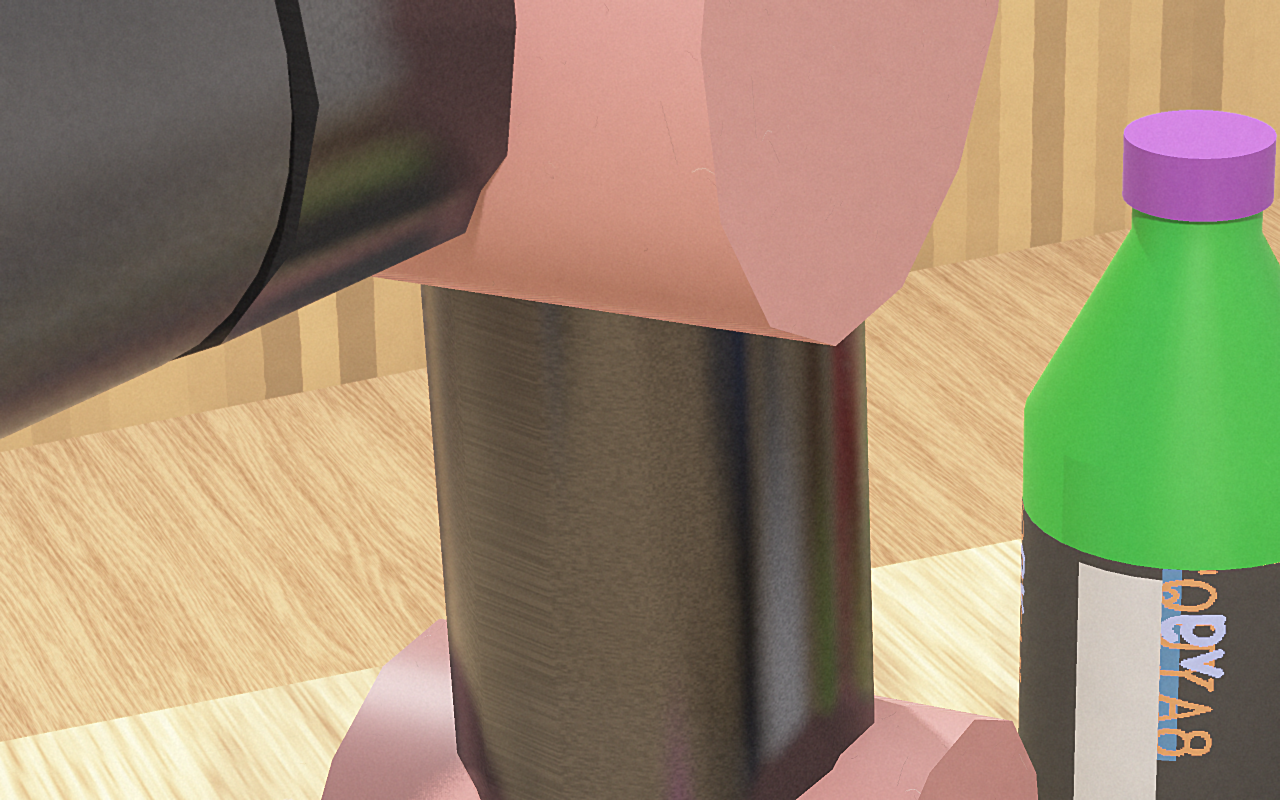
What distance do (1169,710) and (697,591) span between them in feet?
0.791

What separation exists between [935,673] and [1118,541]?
0.224 meters

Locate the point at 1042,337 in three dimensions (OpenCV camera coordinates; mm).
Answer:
(339, -53, 3292)

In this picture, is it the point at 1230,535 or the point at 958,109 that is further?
the point at 1230,535

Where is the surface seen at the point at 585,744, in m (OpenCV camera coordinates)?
(-0.008, 0.051, 0.583)

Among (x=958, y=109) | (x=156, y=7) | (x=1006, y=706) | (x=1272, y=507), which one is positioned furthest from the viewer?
(x=1006, y=706)

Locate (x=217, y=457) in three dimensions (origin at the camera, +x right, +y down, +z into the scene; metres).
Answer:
(-0.334, 0.045, 3.096)

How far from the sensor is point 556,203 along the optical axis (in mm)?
391

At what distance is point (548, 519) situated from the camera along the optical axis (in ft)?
1.862

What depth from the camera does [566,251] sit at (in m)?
0.400

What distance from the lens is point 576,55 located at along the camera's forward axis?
0.380m

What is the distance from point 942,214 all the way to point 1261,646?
266.6 cm

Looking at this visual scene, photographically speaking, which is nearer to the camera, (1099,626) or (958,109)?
(958,109)

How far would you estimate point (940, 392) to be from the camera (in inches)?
125.44

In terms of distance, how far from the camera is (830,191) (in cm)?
41.0

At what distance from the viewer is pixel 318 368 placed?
10.552 ft

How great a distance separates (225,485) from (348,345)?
22.4cm

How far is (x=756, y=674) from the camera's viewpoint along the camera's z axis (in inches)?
22.76

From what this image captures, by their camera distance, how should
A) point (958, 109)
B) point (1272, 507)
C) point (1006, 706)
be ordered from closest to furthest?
1. point (958, 109)
2. point (1272, 507)
3. point (1006, 706)

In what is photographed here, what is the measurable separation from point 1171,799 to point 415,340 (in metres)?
2.473

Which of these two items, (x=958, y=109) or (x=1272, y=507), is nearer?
(x=958, y=109)

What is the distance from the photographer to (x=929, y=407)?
3.158 metres

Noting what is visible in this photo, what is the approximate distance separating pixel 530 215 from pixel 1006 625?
2.100ft
